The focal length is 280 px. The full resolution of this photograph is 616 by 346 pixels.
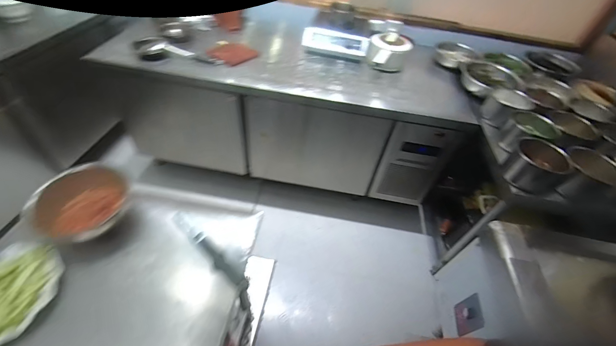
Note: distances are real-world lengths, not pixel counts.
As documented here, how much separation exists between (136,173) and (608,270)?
2.244m

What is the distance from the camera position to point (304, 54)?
1523 mm

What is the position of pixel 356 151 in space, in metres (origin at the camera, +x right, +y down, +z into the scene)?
(0.301, -0.133, 1.743)

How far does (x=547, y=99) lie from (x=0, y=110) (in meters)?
2.486

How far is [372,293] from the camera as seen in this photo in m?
1.480

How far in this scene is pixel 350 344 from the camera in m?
1.367

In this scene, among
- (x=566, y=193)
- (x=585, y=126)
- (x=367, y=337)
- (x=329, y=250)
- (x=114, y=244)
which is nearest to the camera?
(x=114, y=244)

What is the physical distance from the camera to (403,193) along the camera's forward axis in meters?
1.680

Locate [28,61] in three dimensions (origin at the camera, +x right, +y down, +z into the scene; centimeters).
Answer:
(-126.7, -50.6, 127.6)

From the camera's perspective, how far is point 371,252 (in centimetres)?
161.2

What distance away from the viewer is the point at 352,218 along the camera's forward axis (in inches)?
75.01

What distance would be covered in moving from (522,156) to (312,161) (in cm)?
118.3

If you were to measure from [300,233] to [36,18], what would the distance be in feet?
6.026

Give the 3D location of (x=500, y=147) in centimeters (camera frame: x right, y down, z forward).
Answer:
(76.3, -10.3, 111.7)

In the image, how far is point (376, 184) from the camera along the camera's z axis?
164.6cm

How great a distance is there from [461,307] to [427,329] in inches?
22.86

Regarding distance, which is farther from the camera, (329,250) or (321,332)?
(329,250)

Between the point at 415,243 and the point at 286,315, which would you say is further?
the point at 415,243

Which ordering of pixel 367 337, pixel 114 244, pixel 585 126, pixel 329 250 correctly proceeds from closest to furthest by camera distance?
1. pixel 114 244
2. pixel 585 126
3. pixel 367 337
4. pixel 329 250

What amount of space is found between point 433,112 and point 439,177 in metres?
0.419

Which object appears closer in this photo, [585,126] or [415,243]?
[585,126]

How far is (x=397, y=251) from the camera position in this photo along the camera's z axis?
1.624 metres

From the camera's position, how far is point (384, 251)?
162.6cm
